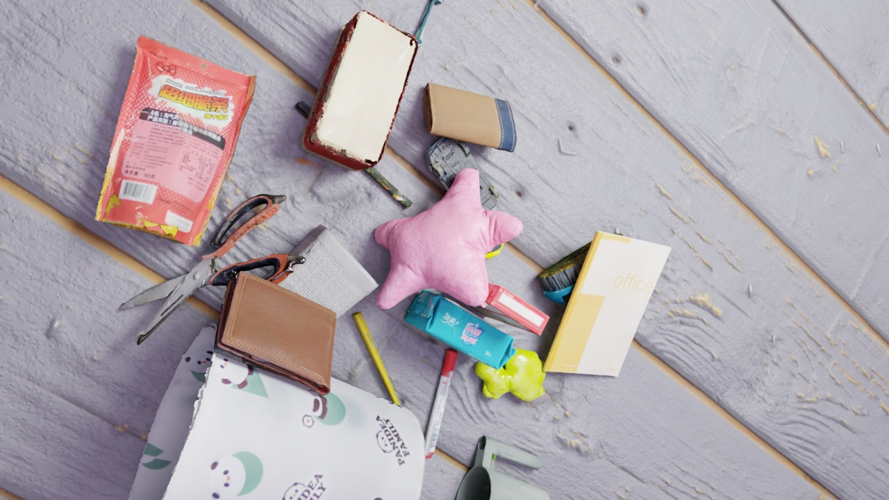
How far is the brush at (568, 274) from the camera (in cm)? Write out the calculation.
Opposite edges: (589, 243), (563, 305)
True span across the view ≈ 9.3 cm
Span in the image = √((589 − 563)² + (305 − 243)²) = 67 px
Focal length ≈ 640 px
Distance = focal length × true span / span in the image = 640 × 9.3 / 67 = 88.8 cm
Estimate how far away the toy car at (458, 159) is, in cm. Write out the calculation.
Opposite edges: (441, 137), (489, 209)
True span across the view ≈ 11.2 cm
Span in the image = √((489 − 441)² + (209 − 137)²) = 87 px
Distance = focal length × true span / span in the image = 640 × 11.2 / 87 = 82.4 cm
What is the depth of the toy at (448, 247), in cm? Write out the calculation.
Opposite edges: (374, 231), (522, 231)
True span across the view ≈ 17.4 cm
Span in the image = 522 − 374 = 148 px
Distance = focal length × true span / span in the image = 640 × 17.4 / 148 = 75.2 cm
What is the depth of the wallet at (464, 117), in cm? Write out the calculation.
Opposite edges: (424, 107), (516, 129)
True span across the view ≈ 11.9 cm
Span in the image = √((516 − 424)² + (129 − 107)²) = 95 px
Distance = focal length × true span / span in the image = 640 × 11.9 / 95 = 80.2 cm
